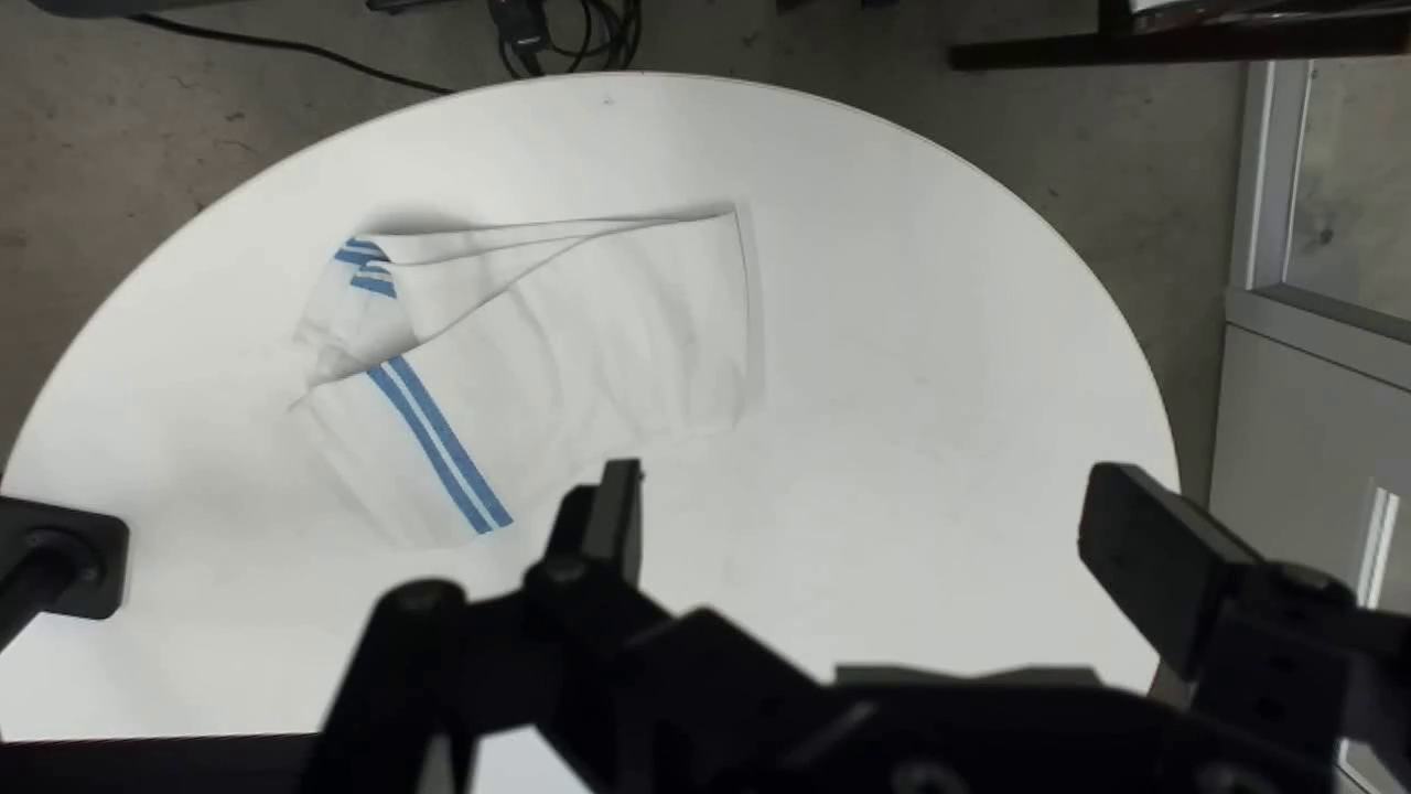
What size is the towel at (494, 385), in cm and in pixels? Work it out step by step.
Physical span ≈ 28.0 cm
Edge pixels: (305, 397), (750, 369)
Span in the image = √((750 - 305)² + (397 - 369)²) = 446 px
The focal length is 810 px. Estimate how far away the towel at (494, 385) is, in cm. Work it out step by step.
Depth = focal length × physical span / span in the image = 810 × 28.0 / 446 = 50.9 cm
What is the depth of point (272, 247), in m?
0.488
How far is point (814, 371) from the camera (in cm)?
53.6
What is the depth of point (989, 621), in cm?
62.1
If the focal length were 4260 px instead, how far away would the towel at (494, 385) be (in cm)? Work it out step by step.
Depth = focal length × physical span / span in the image = 4260 × 28.0 / 446 = 267.4 cm
